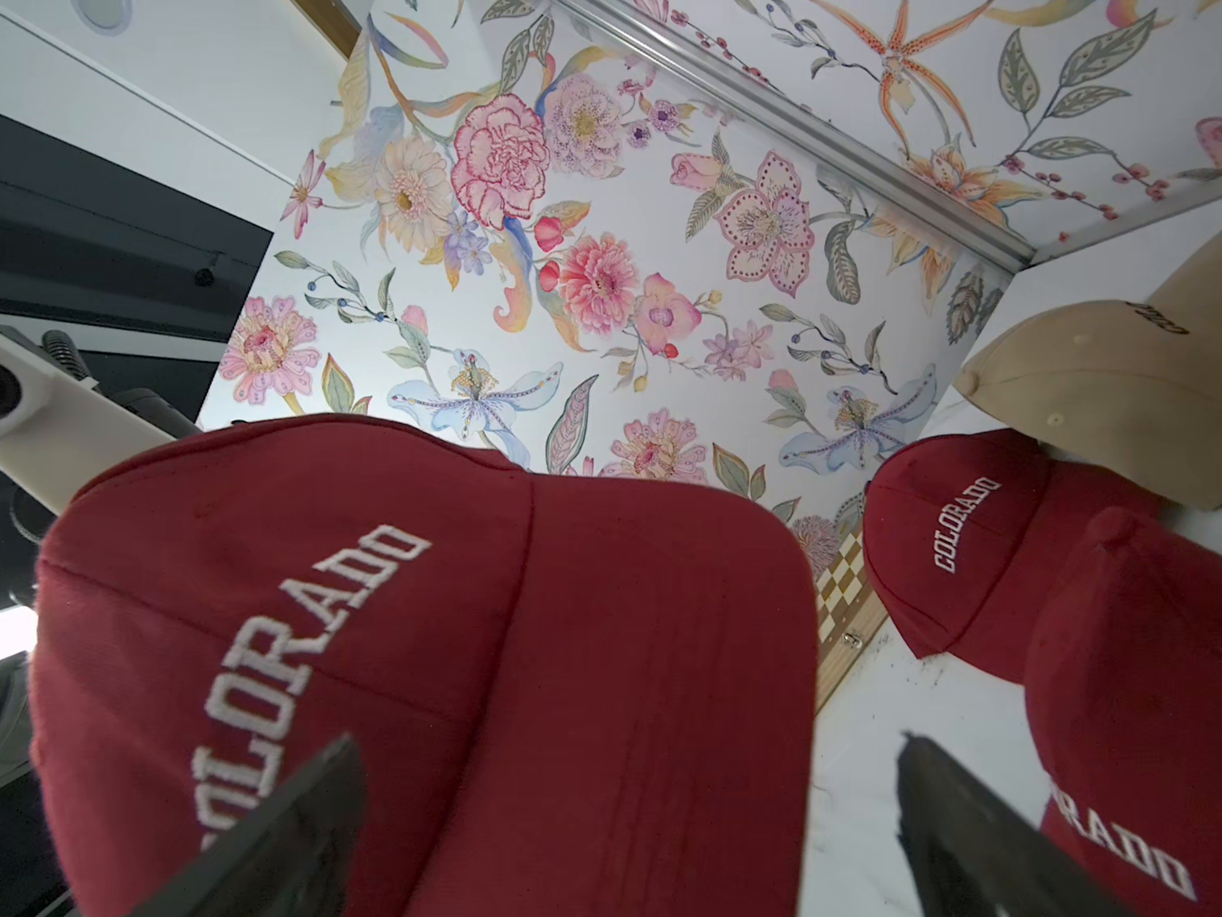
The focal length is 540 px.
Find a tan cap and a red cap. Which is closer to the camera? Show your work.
Tan cap: at (1125, 387), depth ~ 32.6 cm
Red cap: at (980, 511), depth ~ 41.5 cm
Depths: 32.6 < 41.5
Closer: tan cap
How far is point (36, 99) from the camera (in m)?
1.42
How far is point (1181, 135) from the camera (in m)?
0.46
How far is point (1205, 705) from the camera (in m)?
0.19
